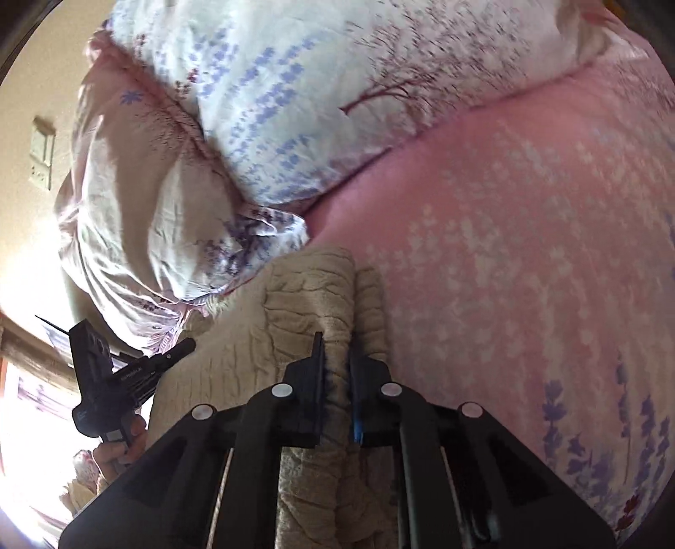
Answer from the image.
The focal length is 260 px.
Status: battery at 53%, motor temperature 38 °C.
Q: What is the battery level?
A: 53%
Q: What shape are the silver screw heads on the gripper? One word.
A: Round
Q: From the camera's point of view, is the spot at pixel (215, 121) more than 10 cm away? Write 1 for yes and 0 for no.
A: 1
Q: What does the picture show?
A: A black gripper holds a beige ribbed cloth over a pink floral bed with pillows, while a hand holds another black device on the left.
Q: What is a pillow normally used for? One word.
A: Sleeping
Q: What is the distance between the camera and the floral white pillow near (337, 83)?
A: 12.9 cm
